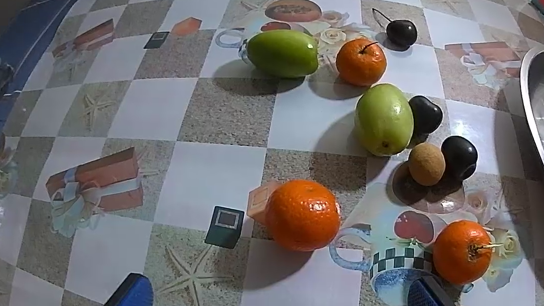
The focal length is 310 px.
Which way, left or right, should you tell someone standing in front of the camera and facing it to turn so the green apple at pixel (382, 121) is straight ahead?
left
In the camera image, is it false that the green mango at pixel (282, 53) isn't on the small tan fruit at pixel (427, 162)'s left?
yes
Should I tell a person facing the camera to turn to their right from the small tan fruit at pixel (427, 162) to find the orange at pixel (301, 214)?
yes
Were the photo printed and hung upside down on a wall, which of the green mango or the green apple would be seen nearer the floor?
the green mango
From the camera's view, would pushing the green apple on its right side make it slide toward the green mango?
yes
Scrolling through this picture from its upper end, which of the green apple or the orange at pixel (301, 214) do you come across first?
the green apple
